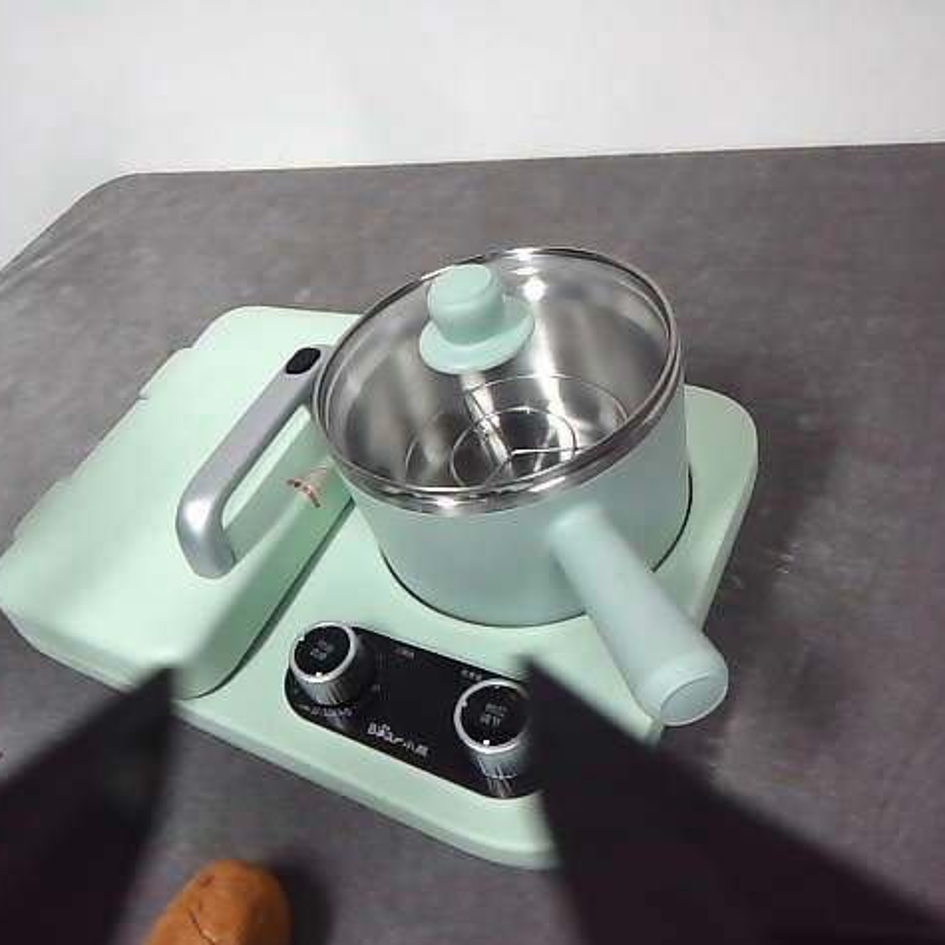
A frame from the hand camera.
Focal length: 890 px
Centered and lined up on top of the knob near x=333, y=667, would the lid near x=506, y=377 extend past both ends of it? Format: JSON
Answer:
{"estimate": "yes"}
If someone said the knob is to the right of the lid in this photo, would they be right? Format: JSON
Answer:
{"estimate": "no"}
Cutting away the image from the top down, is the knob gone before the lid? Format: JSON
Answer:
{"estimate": "no"}
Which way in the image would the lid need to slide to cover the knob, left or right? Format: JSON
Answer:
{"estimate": "left"}
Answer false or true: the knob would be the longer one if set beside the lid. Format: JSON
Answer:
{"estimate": "false"}
